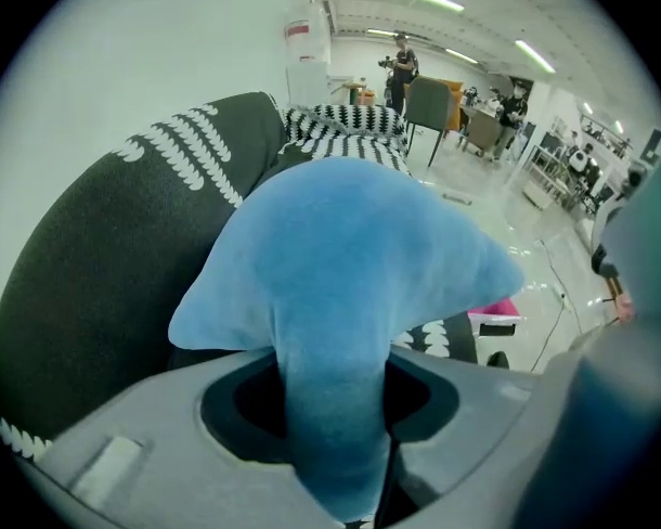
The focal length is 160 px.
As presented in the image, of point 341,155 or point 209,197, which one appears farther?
point 341,155

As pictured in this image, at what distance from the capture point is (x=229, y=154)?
35.3 centimetres

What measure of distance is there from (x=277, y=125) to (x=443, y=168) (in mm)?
1767

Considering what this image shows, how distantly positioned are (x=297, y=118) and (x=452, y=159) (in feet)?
6.99

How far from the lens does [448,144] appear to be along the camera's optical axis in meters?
2.04

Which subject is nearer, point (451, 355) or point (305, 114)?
point (451, 355)

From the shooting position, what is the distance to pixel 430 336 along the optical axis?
22.3 cm

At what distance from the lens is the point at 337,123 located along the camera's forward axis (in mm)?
651

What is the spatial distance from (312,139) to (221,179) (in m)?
0.57

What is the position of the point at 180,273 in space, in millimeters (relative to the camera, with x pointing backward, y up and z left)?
(-240, -18, 279)

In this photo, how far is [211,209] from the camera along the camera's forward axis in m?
0.32

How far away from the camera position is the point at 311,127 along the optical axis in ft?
2.20

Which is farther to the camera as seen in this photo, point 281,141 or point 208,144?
point 281,141

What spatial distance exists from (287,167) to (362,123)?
1.580 ft

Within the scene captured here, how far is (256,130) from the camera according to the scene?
0.46 m

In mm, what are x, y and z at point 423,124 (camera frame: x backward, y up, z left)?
(-1104, 1301, -860)

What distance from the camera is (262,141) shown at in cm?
49.5
